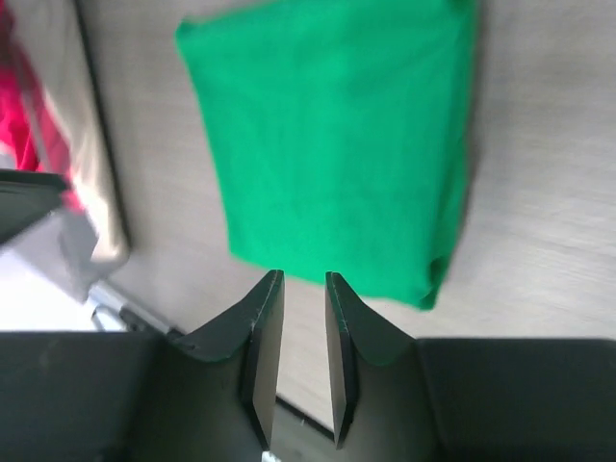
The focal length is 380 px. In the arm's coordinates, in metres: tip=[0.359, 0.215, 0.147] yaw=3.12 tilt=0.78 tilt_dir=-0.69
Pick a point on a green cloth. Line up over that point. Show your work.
Green cloth: at (334, 100)
Going straight down, the gripper lands at: (425, 197)
Offset right in the image ~ -0.071 m
Offset up in the image ~ 0.053 m
Image right, in the arm's axes = (cos(yaw), sin(yaw)) = (cos(3.12), sin(3.12)) = (-1.000, 0.022)
Image up, in the arm's axes = (-sin(yaw), cos(yaw)) = (-0.022, -1.000)
Move = offset right * image right + offset up * image up = -0.071 * (-1.000, 0.022) + 0.053 * (-0.022, -1.000) = (0.070, -0.055) m
New position = tip + move = (0.359, 0.215) + (0.070, -0.055) = (0.429, 0.160) m
Length of the move = sqrt(0.070**2 + (-0.055)**2) = 0.089 m
Lined up to begin with (within 0.02 m)? 0.089 >= 0.02, so no
